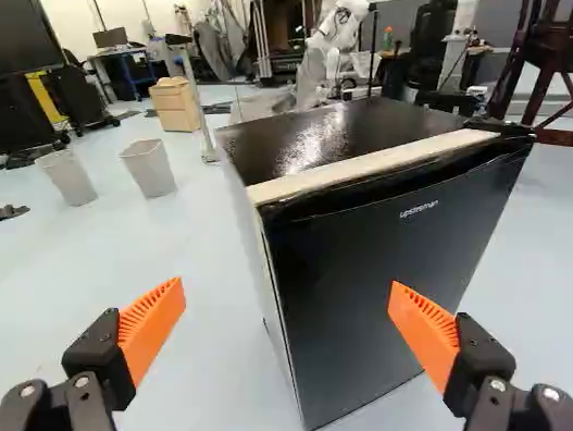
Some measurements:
How far into the scene is the surface at 141,117, counting from the camera?
A) 16.0 feet B) 3.5 feet C) 7.5 feet D) 1.7 feet
A)
What distance separates the surface at 508,319 from the camera?
A) 1.5 feet B) 3.2 feet
B)
Please report the distance between the lens and the surface at 440,58.
A) 1.7 feet B) 6.8 feet C) 13.7 feet D) 3.4 feet
B)
